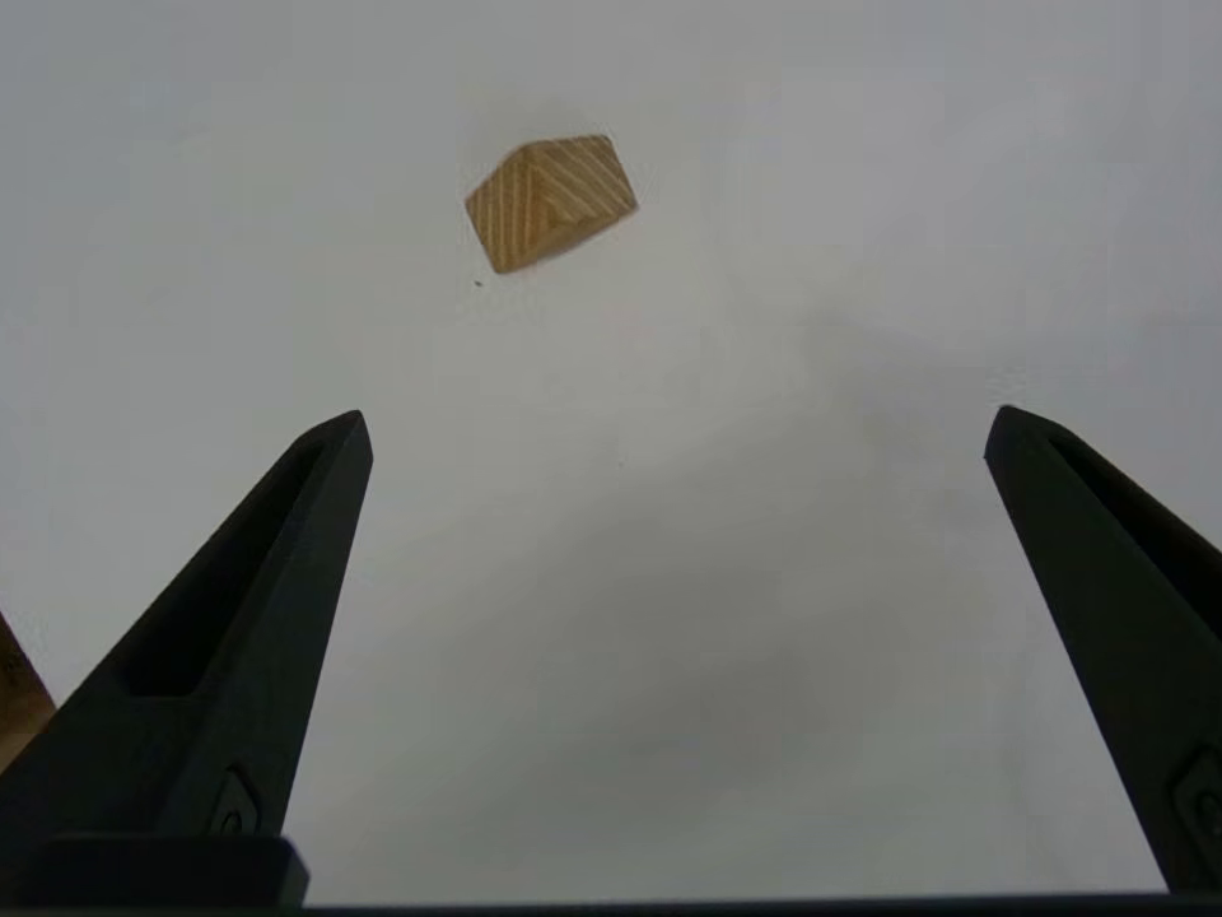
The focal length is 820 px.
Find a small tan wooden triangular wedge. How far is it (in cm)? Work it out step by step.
Position in the image: (553, 195)
Edge pixels: (475, 227), (619, 164)
Span in the image = √((619 - 475)² + (227 - 164)²) = 157 px
Physical span ≈ 4.7 cm
Distance = focal length · physical span / span in the image = 820 · 4.7 / 157 = 24.5 cm
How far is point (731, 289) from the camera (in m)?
0.248
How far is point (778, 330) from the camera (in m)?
0.248
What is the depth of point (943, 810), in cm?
25.7
